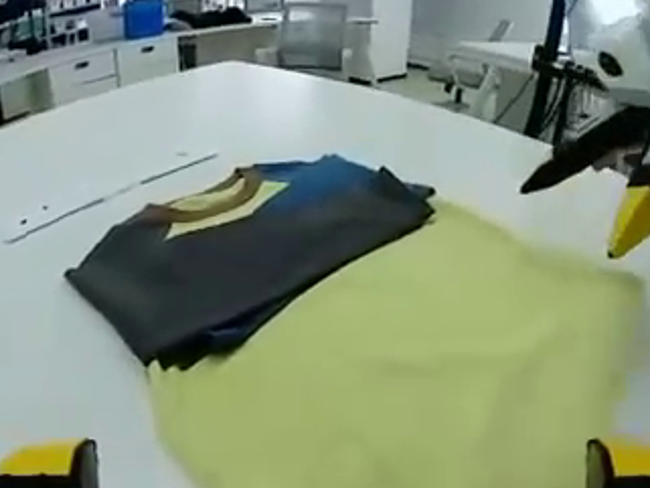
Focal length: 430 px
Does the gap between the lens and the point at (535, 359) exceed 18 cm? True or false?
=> True
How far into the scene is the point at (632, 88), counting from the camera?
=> 23.4 cm
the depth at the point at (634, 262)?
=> 35.9 cm
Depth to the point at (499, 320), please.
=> 28.9 cm
